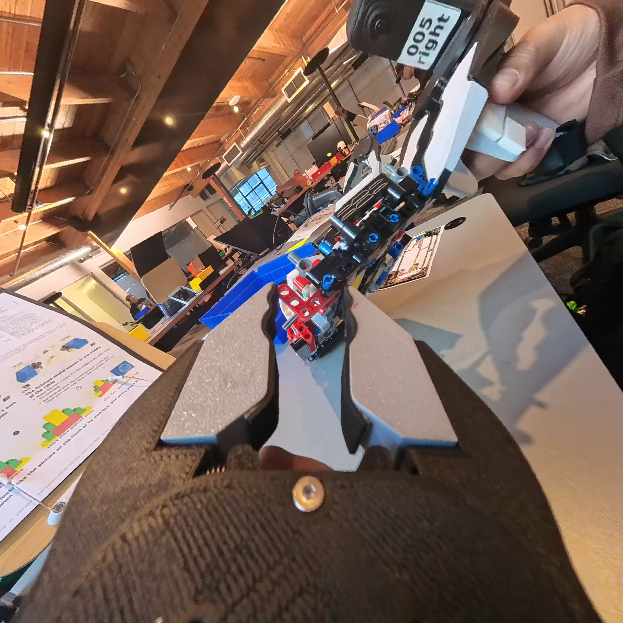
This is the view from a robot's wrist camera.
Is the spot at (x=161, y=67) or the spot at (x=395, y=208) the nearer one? spot at (x=395, y=208)
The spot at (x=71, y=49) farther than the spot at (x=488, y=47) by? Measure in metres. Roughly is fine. 2.27
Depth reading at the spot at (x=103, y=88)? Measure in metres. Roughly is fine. 3.48
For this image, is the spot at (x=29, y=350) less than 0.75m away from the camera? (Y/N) Y
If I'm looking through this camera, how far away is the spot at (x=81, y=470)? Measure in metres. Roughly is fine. 0.37
